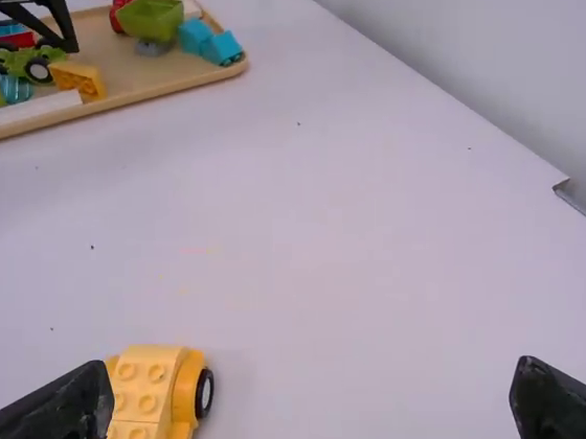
Order pixel (576, 88) and pixel (497, 257) by distance to the camera: which is closest? Reply in plain English. -> Pixel (497, 257) is closer.
Which is nearest the camera out of pixel (221, 359) and pixel (271, 55)? Reply in plain English. -> It's pixel (221, 359).
Along the viewing direction, how far away is pixel (58, 283) (m)? Reply in plain English. -> About 0.304 m.
Report the depth value at pixel (163, 384). [m] Reply in plain English. -> Somewhere near 0.212 m.
How far off is pixel (221, 359) from pixel (58, 283) (m)? Reply in plain English. -> Around 0.140 m, point to point.
Is the camera more than 0.32 m away from pixel (478, 62)? Write 1 for yes and 0 for no. -> 1
